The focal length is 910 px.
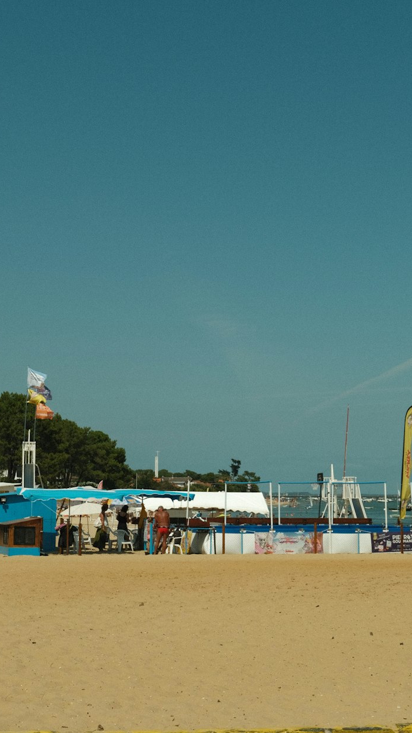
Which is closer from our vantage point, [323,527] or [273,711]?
[273,711]

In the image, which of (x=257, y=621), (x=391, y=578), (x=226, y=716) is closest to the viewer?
(x=226, y=716)

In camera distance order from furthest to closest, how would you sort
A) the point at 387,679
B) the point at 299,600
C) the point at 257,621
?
the point at 299,600
the point at 257,621
the point at 387,679

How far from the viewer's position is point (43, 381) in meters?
52.4

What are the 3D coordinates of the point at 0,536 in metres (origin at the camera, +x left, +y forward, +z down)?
(7.03, 31.14, 5.82)

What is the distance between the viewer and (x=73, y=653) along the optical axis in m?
11.9

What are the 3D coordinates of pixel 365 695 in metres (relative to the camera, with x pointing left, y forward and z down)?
(-1.70, 9.92, 3.51)

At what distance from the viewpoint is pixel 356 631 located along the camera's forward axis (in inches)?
546

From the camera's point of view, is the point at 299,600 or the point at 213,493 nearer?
the point at 299,600

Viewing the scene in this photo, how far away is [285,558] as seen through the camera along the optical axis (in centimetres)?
3086

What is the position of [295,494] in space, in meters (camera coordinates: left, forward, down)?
(-4.24, 43.67, 6.09)

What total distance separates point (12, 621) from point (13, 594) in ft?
11.9

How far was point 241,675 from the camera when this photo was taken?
10.8 m

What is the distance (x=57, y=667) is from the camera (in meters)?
11.0

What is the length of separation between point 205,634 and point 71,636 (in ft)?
6.37

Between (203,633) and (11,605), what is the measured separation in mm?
4433

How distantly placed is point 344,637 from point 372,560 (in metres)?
17.8

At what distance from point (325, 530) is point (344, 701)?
87.3ft

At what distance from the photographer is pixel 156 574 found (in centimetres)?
2308

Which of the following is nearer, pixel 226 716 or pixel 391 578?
pixel 226 716

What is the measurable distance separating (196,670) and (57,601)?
6580 millimetres

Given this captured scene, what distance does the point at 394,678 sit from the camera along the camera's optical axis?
1077cm

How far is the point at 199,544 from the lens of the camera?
1355 inches
